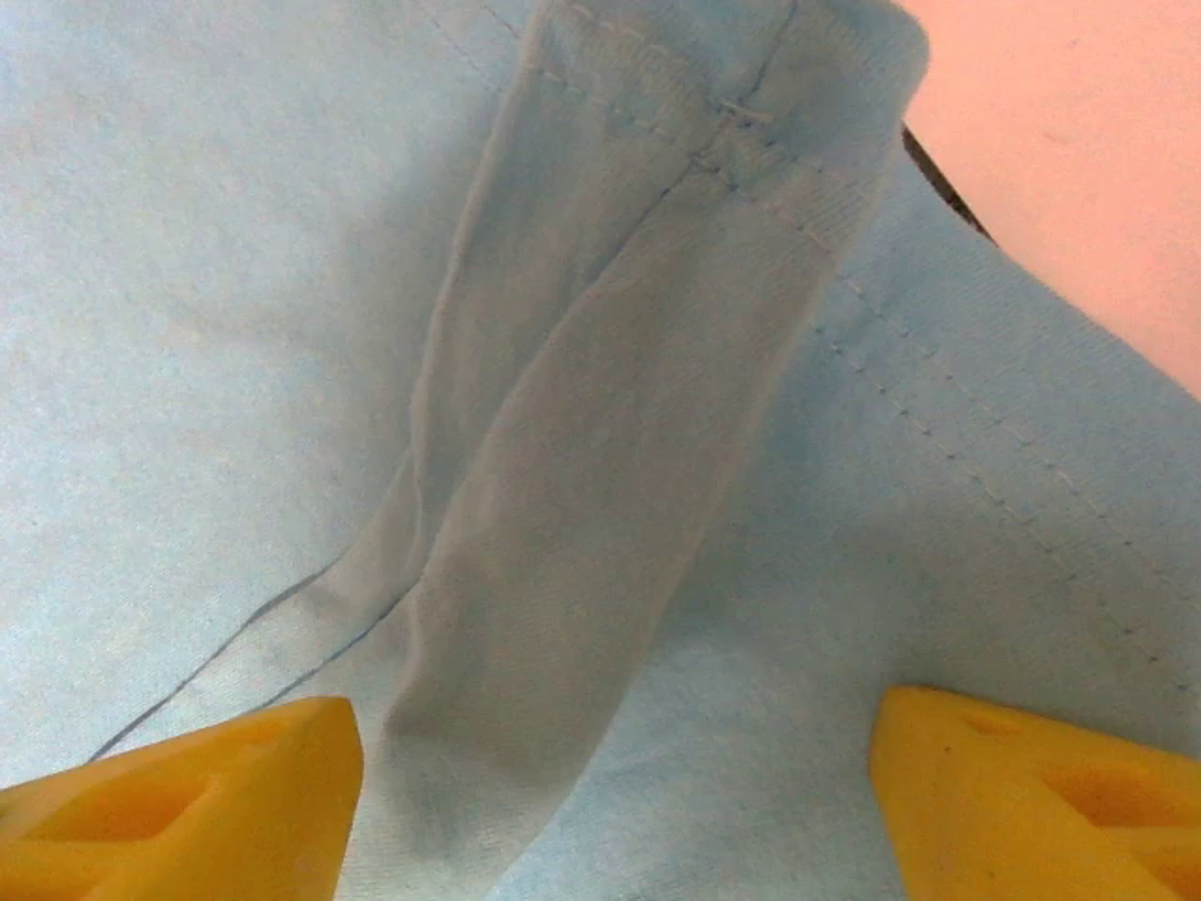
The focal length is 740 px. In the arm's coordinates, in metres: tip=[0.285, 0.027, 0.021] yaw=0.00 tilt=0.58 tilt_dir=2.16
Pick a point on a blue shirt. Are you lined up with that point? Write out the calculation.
Blue shirt: pixel (601, 528)
Spot straight below the gripper: (637, 710)
Error right in the image ≈ -0.004 m
Error up in the image ≈ 0.026 m
Image right, in the arm's axes = (cos(yaw), sin(yaw)) = (cos(0.00), sin(0.00)) = (1.000, 0.000)
Image up, in the arm's axes = (-sin(yaw), cos(yaw)) = (0.000, 1.000)
Move = error right * image right + error up * image up = -0.004 * (1.000, 0.000) + 0.026 * (0.000, 1.000) = (-0.004, 0.026) m
Target = tip + move = (0.285, 0.027) + (-0.004, 0.026) = (0.281, 0.053) m
Distance to move = sqrt((-0.004)^2 + 0.026^2) = 0.026 m
Lined up (within 0.02 m)? 0.026 >= 0.02, so no
